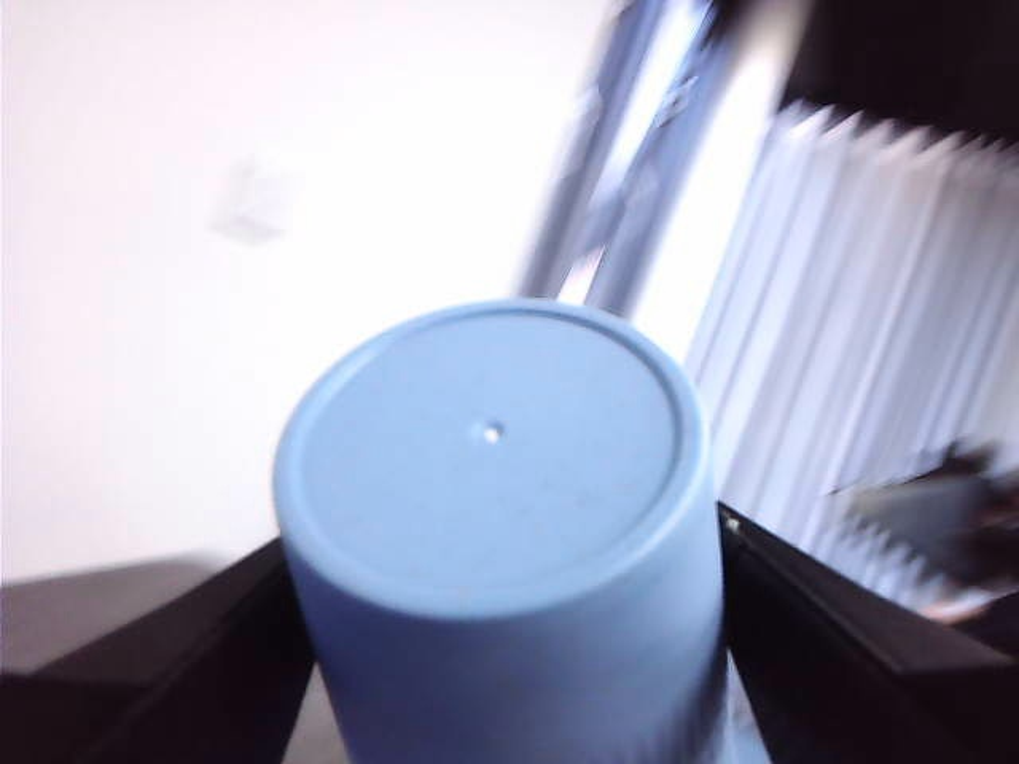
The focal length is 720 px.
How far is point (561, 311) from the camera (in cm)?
10.6
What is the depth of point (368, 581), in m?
0.080
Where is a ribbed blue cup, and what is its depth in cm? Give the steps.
Location: (494, 527)
Endpoints: (281, 531), (720, 531)
Size in pixels = 720 − 281 = 439 px
Actual size ≈ 5.5 cm
Distance from the camera = focal length × actual size ÷ size in pixels = 720 × 5.5 ÷ 439 = 9.0 cm
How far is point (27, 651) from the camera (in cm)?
73.0
